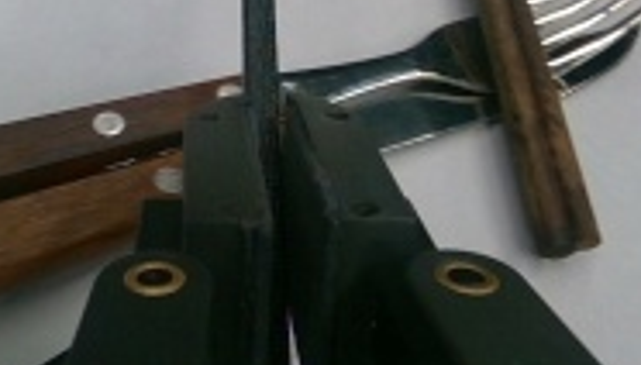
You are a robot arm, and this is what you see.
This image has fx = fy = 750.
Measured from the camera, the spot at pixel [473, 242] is 16.9 centimetres away.
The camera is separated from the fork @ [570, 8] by 20.9 centimetres.
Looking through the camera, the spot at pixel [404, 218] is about 7.9 centimetres away.
